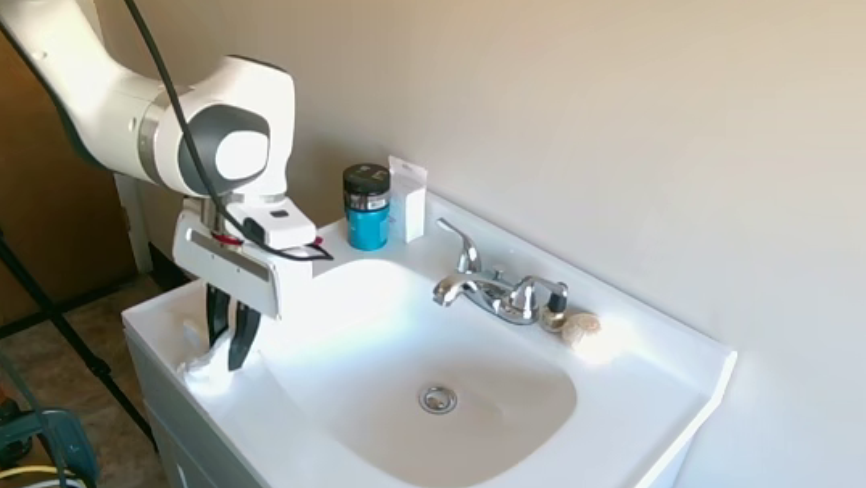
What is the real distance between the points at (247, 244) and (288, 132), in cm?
12.2
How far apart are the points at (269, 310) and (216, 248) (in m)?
0.11
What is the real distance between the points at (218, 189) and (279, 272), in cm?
10.9
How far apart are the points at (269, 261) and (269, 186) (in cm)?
8.0
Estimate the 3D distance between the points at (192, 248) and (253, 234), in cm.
13.5
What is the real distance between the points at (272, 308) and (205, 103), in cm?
21.8
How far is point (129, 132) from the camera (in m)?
0.56
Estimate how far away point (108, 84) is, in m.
0.58
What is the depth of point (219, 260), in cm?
70.6
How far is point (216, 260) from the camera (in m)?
0.71
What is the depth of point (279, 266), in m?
0.64
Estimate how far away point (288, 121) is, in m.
0.65
